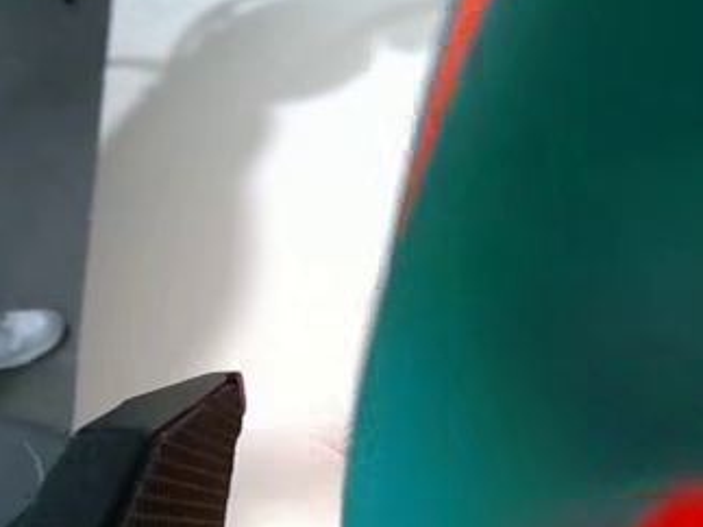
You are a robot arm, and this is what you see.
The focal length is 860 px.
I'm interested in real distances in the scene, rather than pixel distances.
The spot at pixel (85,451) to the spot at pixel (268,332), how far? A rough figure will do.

Looks like 0.26 meters.

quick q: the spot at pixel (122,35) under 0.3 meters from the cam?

no

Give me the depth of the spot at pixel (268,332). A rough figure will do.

0.34 meters.

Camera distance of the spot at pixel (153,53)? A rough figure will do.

Estimated at 0.47 meters.

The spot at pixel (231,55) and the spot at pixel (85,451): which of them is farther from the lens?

The spot at pixel (231,55).

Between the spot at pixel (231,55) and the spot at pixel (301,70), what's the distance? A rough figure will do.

Around 0.04 meters, point to point.

